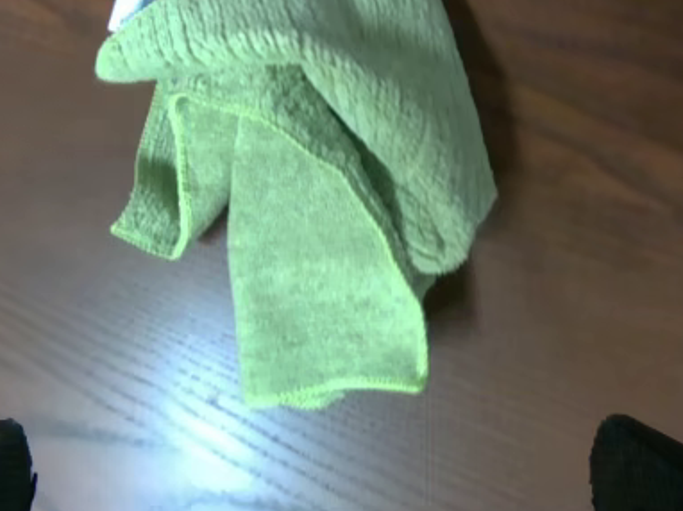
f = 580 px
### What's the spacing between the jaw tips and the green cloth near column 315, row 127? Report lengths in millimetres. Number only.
134

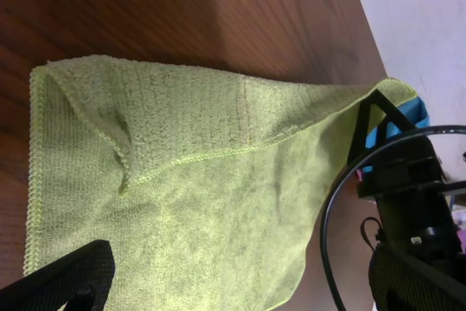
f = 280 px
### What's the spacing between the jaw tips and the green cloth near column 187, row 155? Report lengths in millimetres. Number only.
108

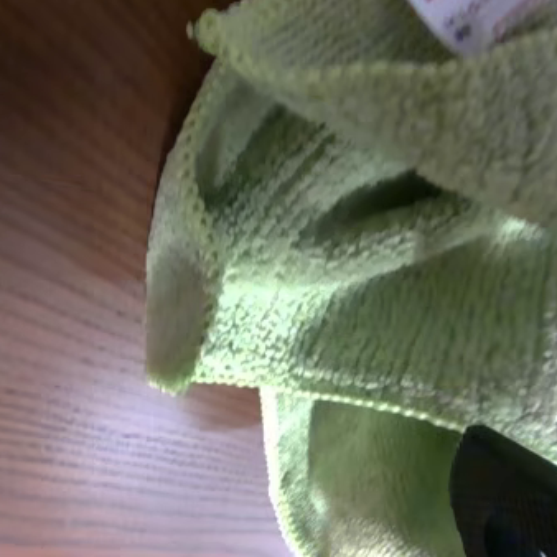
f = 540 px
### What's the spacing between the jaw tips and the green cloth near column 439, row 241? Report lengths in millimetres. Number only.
64

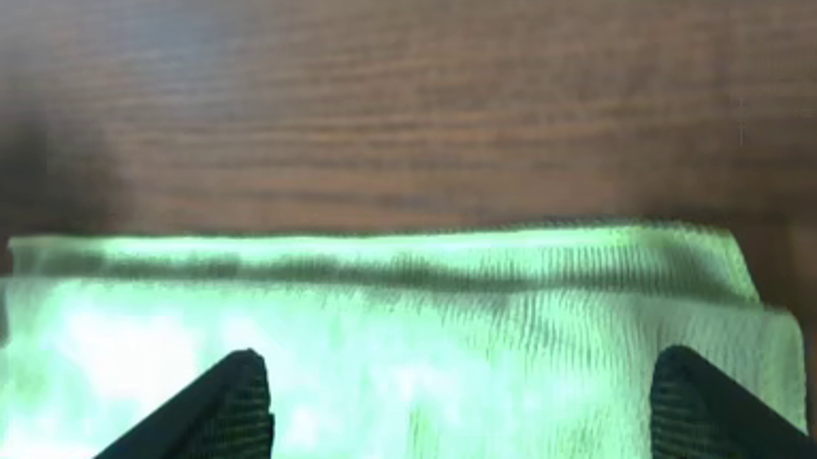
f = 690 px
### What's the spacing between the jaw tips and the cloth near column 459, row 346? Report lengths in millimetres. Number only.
84

